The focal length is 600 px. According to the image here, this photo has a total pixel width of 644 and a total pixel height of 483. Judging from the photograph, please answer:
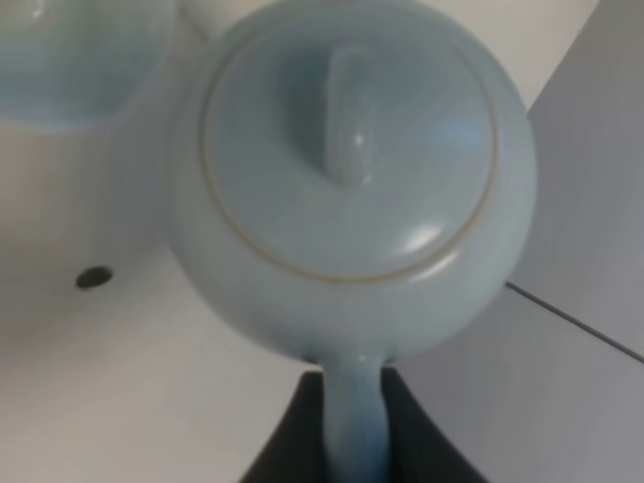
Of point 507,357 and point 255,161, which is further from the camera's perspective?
point 507,357

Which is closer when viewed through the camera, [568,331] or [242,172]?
[242,172]

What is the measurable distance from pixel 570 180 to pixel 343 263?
1.504ft

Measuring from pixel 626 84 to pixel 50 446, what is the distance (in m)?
0.527

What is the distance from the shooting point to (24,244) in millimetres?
203

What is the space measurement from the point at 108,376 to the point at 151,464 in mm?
64

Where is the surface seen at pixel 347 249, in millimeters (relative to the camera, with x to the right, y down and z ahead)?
(5, 1, 101)

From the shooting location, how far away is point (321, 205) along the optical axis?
102 mm

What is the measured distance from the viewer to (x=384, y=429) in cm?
9.1

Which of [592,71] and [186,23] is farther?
[592,71]

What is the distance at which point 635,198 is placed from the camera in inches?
18.85

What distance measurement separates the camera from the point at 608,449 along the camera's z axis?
0.329 feet

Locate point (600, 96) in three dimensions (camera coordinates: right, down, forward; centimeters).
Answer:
(23.1, -12.3, 50.5)

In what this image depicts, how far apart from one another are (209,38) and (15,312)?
11.7cm

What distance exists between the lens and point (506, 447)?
1.576 feet

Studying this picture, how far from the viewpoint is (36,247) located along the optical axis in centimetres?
20.6

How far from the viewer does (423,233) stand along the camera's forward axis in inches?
4.04
